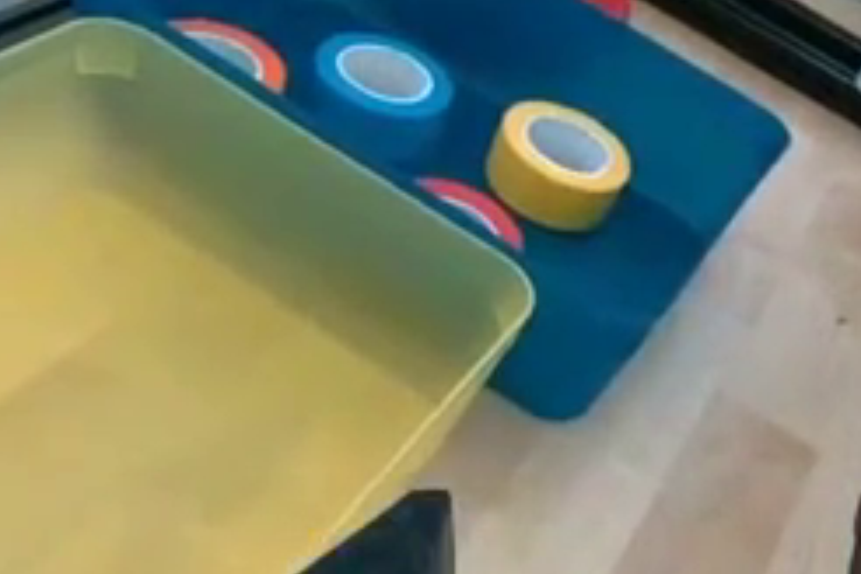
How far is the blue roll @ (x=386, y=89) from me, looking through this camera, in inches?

19.3

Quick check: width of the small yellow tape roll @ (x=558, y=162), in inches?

2.3

